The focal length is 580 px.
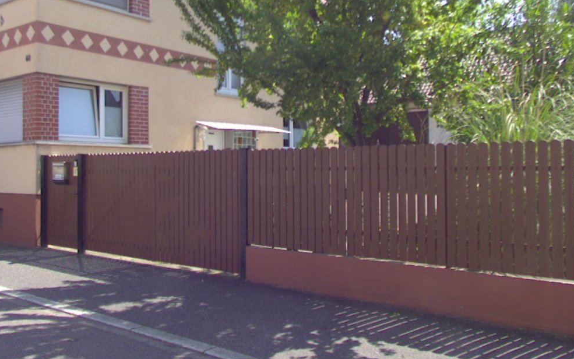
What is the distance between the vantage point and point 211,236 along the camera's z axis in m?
7.99

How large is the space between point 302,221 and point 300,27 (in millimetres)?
2637

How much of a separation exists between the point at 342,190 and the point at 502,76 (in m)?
2.13

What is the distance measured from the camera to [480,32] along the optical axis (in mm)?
5483

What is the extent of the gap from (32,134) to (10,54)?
70.3 inches

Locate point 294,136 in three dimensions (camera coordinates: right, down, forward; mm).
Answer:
(210, -1307, 18099)

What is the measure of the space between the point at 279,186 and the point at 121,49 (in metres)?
6.68

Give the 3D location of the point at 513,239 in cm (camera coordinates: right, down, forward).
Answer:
(206, 53, 561)

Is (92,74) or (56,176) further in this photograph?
(92,74)

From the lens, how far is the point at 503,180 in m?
5.57

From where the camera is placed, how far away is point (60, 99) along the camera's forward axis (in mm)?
11305

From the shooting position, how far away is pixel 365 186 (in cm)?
645

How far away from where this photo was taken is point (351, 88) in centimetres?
708

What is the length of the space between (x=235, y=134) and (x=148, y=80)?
3365 mm

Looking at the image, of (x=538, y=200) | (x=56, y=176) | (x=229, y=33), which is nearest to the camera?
(x=538, y=200)

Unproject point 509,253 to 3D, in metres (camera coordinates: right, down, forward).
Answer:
(2.02, 0.66, 5.60)

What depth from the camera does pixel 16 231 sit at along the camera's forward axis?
1075 centimetres

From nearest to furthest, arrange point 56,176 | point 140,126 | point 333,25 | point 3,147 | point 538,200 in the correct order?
point 538,200 < point 333,25 < point 56,176 < point 3,147 < point 140,126

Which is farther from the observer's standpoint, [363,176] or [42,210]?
[42,210]

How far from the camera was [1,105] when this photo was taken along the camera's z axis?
37.4ft

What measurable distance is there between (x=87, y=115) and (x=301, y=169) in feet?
21.6

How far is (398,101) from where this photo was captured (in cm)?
666

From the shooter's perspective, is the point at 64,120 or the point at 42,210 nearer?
the point at 42,210
